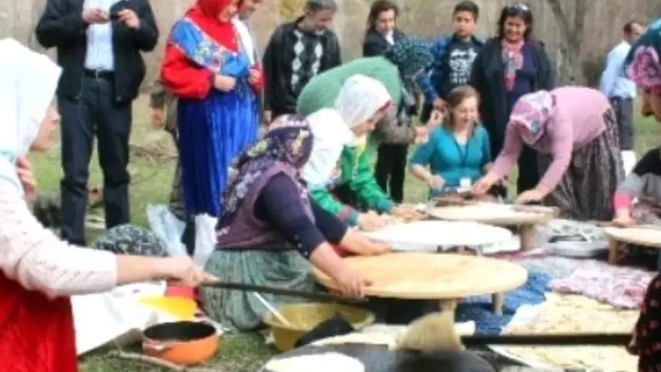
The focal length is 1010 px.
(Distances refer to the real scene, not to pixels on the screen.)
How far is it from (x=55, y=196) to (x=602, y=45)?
958 cm

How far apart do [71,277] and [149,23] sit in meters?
3.52

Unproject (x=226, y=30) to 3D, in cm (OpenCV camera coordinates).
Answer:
(-60, -90, 585)

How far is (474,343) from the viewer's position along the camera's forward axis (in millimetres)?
2948

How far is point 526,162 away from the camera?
6.69 metres

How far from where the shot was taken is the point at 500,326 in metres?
4.44

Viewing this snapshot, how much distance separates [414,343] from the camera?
2.97 metres

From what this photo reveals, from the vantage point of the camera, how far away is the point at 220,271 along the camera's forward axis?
4.30 metres

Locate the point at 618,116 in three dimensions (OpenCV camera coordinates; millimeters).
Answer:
(2776, -673, 9731)

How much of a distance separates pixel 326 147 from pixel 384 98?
1.58ft

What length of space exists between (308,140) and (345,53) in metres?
9.77

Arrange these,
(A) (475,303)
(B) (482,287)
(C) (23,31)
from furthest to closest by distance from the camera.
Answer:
(C) (23,31), (A) (475,303), (B) (482,287)

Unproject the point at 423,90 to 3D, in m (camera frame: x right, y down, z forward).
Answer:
(0.71, -0.73, 7.80)

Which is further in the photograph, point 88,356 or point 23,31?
point 23,31

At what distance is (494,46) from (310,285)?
11.3 ft

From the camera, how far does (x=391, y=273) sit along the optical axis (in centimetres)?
402

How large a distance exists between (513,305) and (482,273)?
0.83 m

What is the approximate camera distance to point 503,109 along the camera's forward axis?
7202 mm

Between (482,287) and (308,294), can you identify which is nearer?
(308,294)

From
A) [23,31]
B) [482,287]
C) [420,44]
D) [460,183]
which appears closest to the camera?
[482,287]

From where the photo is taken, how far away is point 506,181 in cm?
681

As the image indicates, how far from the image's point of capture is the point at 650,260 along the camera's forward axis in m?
5.41
